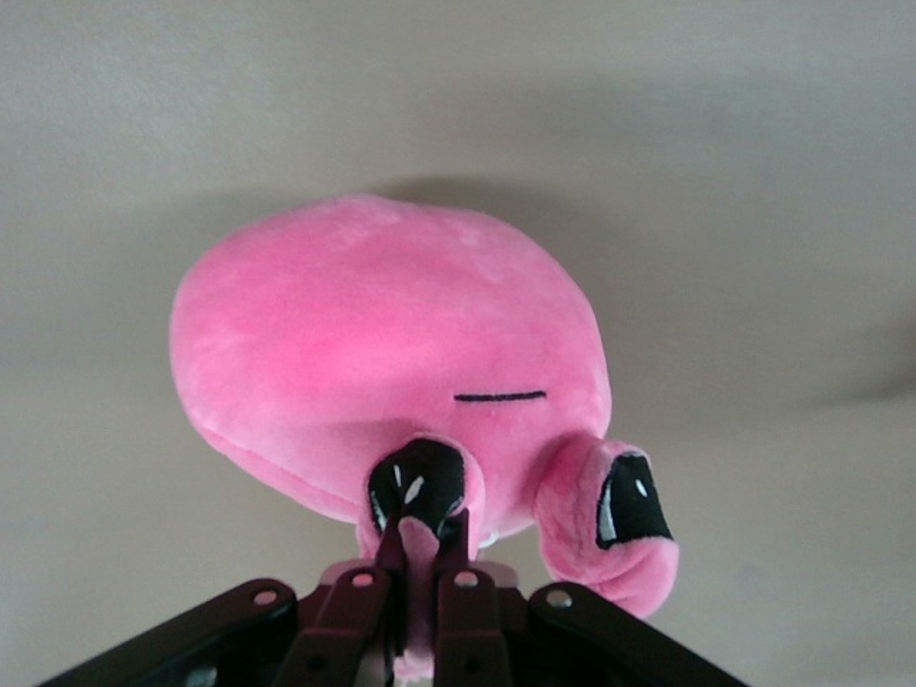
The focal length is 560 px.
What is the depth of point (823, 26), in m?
0.32
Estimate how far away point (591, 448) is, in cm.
18.9
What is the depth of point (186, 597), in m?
0.45
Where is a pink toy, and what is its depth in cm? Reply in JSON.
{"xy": [392, 358], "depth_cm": 20.7}
